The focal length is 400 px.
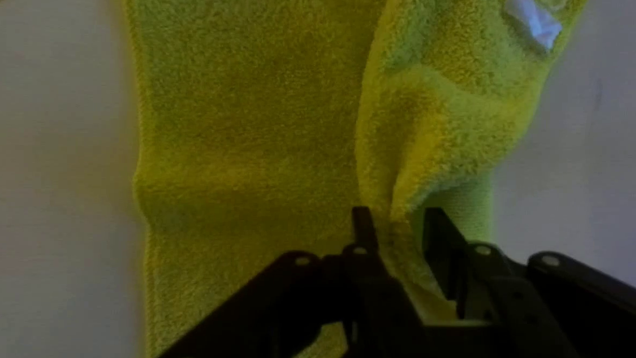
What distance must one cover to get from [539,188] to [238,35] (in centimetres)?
17.5

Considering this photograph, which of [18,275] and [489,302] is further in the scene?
[18,275]

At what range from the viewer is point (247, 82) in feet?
0.635

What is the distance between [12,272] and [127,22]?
0.138 m

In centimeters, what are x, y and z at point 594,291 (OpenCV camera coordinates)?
(7.4, 3.0, 10.4)

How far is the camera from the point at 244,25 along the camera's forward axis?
190mm

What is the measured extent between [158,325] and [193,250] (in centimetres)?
4.4

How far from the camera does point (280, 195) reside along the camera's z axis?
201 mm

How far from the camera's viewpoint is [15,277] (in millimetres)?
204

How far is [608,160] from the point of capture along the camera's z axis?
0.209 meters

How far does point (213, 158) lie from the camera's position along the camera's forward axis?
19.7 cm

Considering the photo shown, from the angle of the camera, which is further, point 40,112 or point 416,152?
point 40,112

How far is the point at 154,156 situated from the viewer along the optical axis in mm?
195

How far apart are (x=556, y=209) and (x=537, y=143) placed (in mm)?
38

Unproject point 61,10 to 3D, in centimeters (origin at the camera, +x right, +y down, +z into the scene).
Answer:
(-12.0, -7.9, 18.9)

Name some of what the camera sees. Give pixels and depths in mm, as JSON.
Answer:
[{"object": "yellow towel", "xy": [239, 122], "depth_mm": 196}]

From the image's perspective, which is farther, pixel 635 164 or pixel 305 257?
pixel 635 164

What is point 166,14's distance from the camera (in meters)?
0.188
